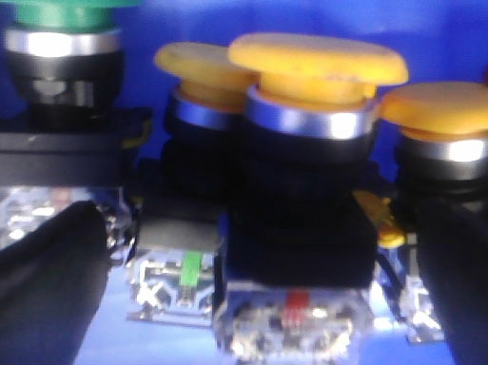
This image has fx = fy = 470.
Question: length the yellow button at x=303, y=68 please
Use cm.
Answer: It measures roughly 3.7 cm.

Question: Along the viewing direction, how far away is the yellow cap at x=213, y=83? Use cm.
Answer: It's roughly 11.8 cm from the lens.

